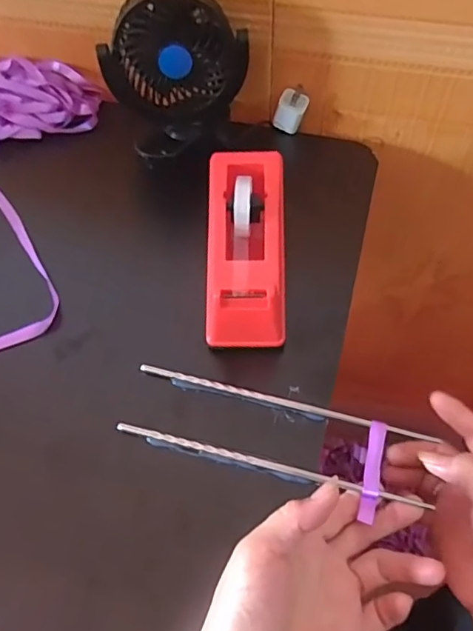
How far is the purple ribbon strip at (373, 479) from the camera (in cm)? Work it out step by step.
Edge pixels: (380, 421), (366, 524)
True span ≈ 7.1 cm
Span in the image = sqrt((380 - 366)^2 + (524 - 421)^2) = 104 px
Focal length ≈ 520 px
Distance = focal length * true span / span in the image = 520 * 7.1 / 104 = 35.5 cm
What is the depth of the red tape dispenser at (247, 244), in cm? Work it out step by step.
Edge pixels: (246, 151), (245, 348)
True span ≈ 15.4 cm
Span in the image = sqrt((246 - 245)^2 + (348 - 151)^2) = 197 px
Distance = focal length * true span / span in the image = 520 * 15.4 / 197 = 40.6 cm
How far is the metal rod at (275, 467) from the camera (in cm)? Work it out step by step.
Edge pixels: (116, 428), (431, 509)
True span ≈ 22.7 cm
Span in the image = sqrt((431 - 116)^2 + (509 - 428)^2) = 325 px
Distance = focal length * true span / span in the image = 520 * 22.7 / 325 = 36.3 cm
